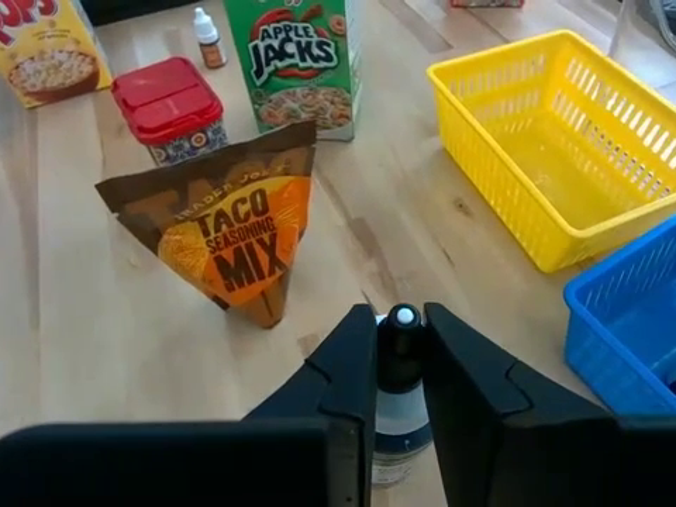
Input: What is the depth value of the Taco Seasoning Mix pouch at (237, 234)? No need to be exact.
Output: 21cm
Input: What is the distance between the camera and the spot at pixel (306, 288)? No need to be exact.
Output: 27cm
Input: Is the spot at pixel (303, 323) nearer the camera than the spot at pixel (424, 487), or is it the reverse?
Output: the spot at pixel (424, 487)
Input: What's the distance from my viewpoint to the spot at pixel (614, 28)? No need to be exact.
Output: 40cm
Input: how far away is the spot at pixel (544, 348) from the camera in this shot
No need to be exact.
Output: 23cm
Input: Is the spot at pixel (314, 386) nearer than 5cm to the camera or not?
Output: no
